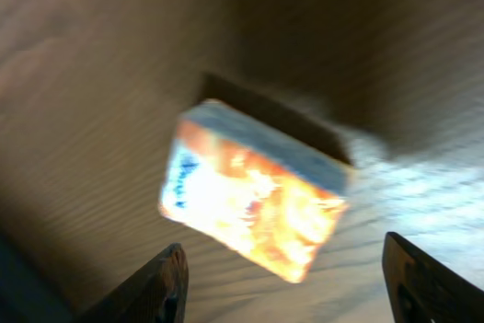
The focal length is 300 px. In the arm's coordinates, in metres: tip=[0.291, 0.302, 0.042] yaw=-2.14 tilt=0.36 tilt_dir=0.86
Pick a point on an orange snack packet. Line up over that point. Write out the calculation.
Orange snack packet: pixel (254, 190)
Spot straight below the gripper: (300, 220)
Gap right in the picture: about -0.020 m
Gap up in the picture: about 0.010 m
Picture right, in the arm's axes = (cos(yaw), sin(yaw)) = (cos(-2.14), sin(-2.14)) = (-0.539, -0.842)
Picture up, in the arm's axes = (-sin(yaw), cos(yaw)) = (0.842, -0.539)
Move = gap right * picture right + gap up * picture up = -0.020 * (-0.539, -0.842) + 0.010 * (0.842, -0.539) = (0.019, 0.011) m
Goal = tip + move = (0.291, 0.302) + (0.019, 0.011) = (0.310, 0.313) m
Length of the move = sqrt(0.019^2 + 0.011^2) = 0.022 m
Already lined up (within 0.02 m)? 0.022 >= 0.02, so no
